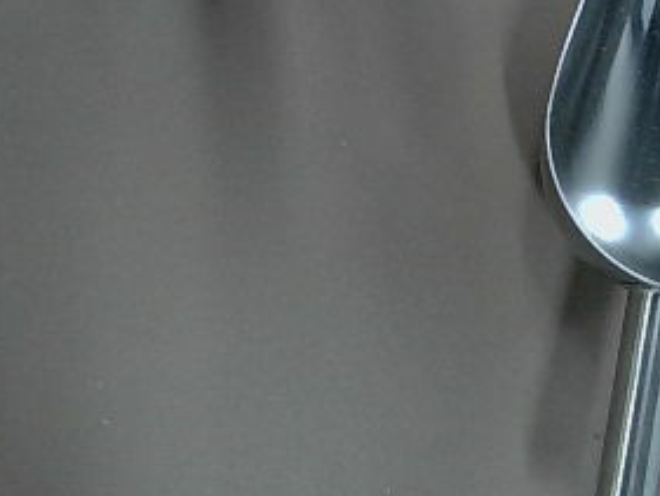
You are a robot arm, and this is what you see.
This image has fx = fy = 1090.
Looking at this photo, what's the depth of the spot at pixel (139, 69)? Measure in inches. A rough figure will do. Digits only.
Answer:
14
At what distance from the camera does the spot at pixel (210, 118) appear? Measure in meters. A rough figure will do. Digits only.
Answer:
0.36
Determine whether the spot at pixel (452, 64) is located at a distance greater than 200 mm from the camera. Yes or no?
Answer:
yes
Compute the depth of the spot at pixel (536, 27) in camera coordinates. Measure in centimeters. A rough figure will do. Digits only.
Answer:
37
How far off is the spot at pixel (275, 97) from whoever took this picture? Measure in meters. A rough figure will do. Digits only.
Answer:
0.36
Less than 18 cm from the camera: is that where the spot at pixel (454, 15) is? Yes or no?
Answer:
no
